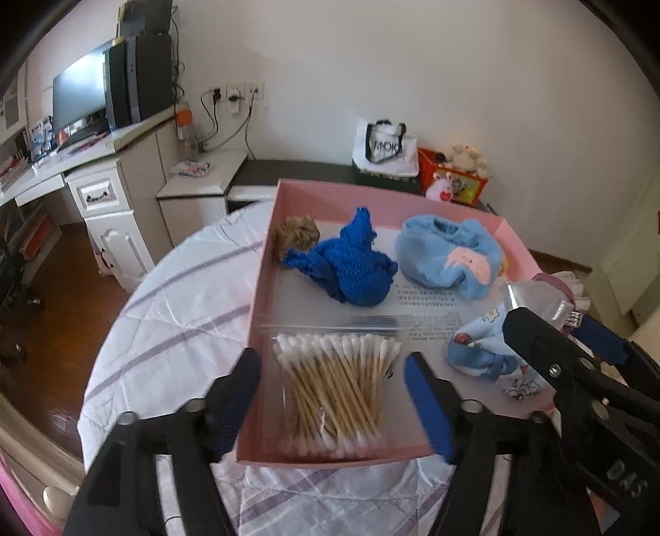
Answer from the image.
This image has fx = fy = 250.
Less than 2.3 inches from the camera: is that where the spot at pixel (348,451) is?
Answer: no
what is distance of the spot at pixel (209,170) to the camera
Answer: Estimated at 36.5 inches.
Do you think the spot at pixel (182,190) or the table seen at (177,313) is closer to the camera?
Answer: Looks like the table seen at (177,313).
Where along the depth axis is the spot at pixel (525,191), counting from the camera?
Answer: About 45.8 inches.
